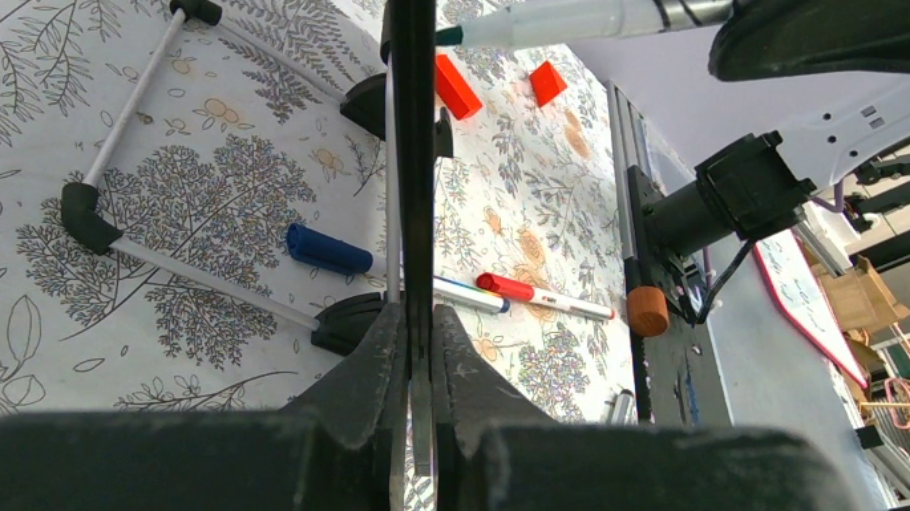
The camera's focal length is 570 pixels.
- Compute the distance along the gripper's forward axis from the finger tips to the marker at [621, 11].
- Approx. 16 mm
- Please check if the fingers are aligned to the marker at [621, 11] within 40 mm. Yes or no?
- No
